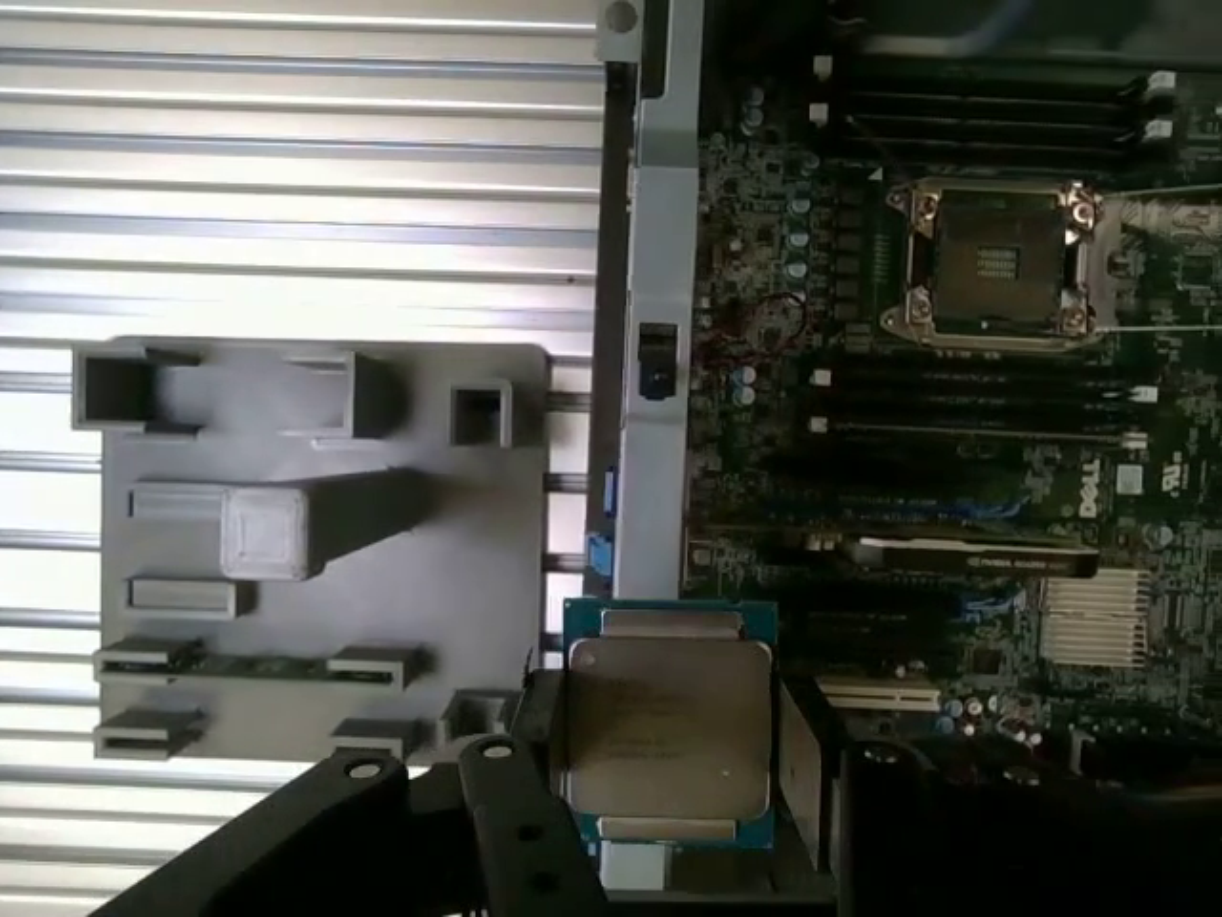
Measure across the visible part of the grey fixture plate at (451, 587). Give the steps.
True span ≈ 21.6 cm
Opposite edges: (103, 546), (540, 555)
Span in the image = √((540 - 103)² + (555 - 546)²) = 437 px
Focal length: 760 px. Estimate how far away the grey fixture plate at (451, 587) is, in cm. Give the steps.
Distance from the camera = focal length × true span / span in the image = 760 × 21.6 / 437 = 37.6 cm
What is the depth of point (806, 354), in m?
0.343
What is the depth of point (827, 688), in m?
0.336
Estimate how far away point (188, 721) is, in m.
0.366
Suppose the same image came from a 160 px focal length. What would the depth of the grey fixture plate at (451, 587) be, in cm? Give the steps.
Distance from the camera = focal length × true span / span in the image = 160 × 21.6 / 437 = 7.9 cm
